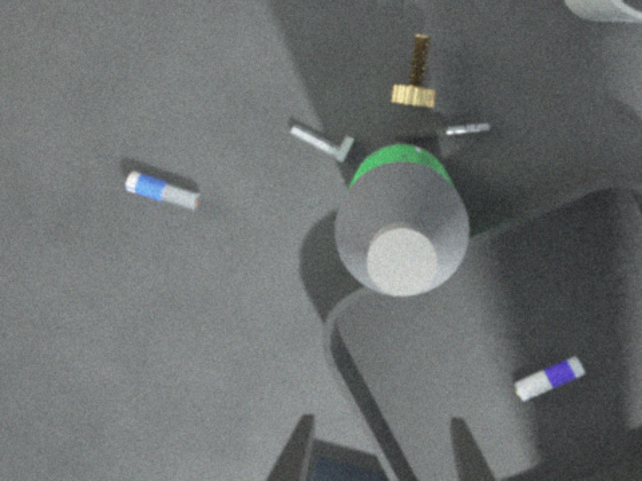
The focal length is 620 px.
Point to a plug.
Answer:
(438, 131)

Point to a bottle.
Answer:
[401, 203]

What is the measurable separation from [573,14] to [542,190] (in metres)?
0.12

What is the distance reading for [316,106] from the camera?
43.4 centimetres

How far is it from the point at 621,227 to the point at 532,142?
0.290ft

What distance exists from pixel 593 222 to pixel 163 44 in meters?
0.33

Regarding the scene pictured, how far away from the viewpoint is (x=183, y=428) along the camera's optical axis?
51.0 centimetres

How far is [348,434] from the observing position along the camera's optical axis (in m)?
0.49

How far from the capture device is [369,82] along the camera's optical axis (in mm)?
426

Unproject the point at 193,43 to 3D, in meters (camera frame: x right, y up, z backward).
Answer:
(-0.088, 0.137, -0.435)

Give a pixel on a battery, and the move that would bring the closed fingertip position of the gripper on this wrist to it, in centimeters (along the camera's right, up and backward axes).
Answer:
(163, 191), offset (-12.6, 7.8, -30.5)

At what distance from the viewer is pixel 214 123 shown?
1.465ft

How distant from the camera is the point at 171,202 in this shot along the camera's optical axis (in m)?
0.45

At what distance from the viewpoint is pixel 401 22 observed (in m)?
0.41

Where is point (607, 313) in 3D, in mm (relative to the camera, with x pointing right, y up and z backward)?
(211, -54, -441)

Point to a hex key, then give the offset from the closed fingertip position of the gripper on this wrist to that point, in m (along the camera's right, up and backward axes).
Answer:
[325,144], offset (-0.011, 0.110, -0.289)

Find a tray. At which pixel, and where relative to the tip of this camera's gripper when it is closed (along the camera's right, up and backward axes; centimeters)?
(535, 318), offset (14.5, -1.5, -30.4)

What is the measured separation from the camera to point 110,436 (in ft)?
1.71

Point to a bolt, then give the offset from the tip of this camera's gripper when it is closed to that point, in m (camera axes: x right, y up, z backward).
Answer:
(416, 78), offset (0.049, 0.150, -0.259)

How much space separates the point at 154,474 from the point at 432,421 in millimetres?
237
